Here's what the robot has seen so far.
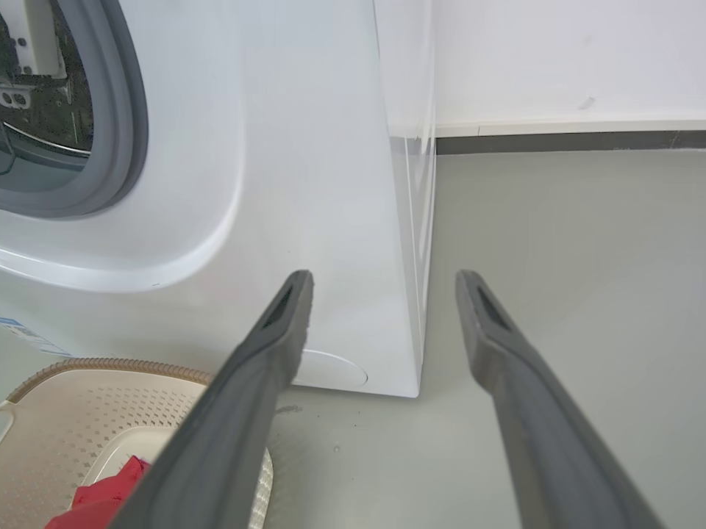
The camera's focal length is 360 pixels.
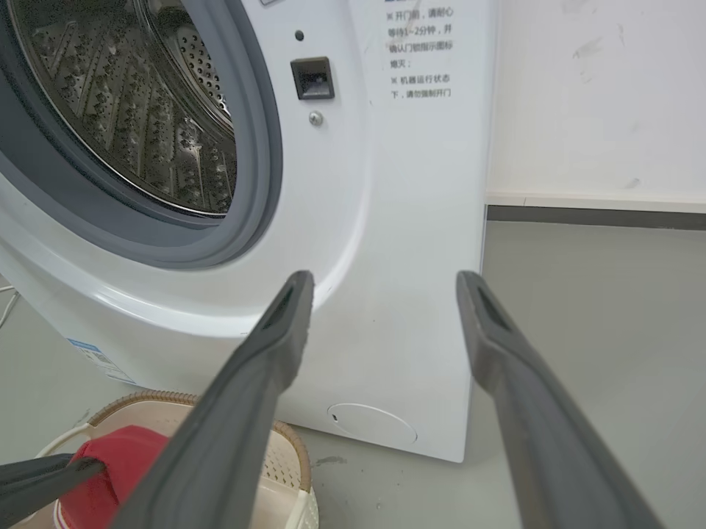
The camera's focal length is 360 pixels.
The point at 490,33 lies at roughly 15.1 cm from the camera.
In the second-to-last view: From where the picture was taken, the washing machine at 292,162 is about 20.9 cm away.
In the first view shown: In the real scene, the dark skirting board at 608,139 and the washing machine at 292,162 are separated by 79.9 cm, point to point.
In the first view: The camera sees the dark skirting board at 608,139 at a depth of 72.1 cm.
